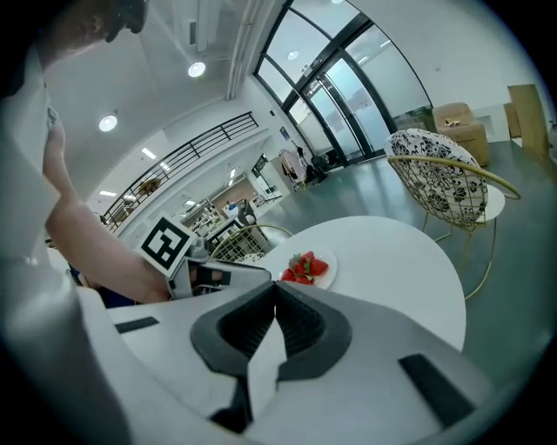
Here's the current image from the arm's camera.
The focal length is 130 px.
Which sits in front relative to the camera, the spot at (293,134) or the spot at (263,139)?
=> the spot at (293,134)
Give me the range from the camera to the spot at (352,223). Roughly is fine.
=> 32 cm
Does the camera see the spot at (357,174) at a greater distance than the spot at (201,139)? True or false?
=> false
